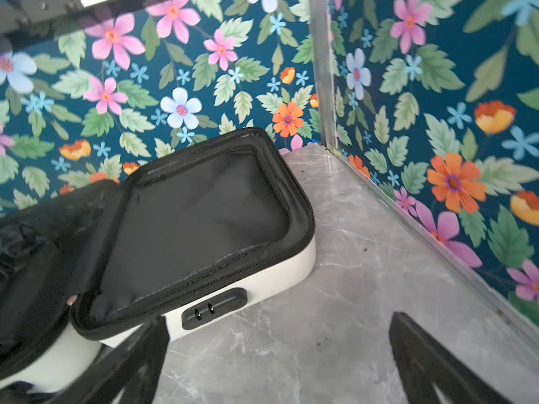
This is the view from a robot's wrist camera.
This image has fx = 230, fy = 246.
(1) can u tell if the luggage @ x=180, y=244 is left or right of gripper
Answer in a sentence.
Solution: From the hand's current position, the luggage @ x=180, y=244 is to the left.
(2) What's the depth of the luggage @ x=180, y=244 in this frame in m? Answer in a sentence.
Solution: The range from the camera to the luggage @ x=180, y=244 is 0.336 m.
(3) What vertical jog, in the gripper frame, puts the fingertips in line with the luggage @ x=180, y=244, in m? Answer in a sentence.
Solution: The gripper's vertical error to the luggage @ x=180, y=244, expressed in its own frame, is 0.125 m down.
